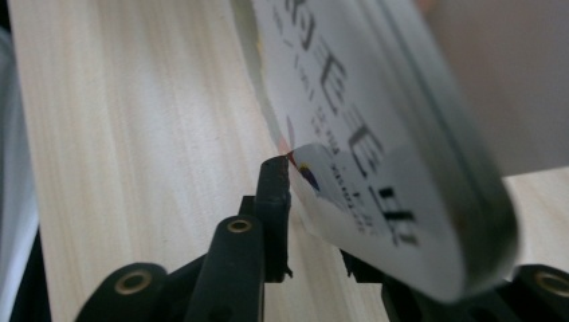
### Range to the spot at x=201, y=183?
148 millimeters.

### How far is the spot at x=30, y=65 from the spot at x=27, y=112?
27 millimeters.

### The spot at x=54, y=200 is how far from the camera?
144 millimeters.

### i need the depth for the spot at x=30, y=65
157 millimeters.

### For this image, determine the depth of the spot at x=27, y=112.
152 millimeters.

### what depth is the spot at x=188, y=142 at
151 millimeters.

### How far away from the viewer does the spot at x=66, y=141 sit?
150 millimeters.

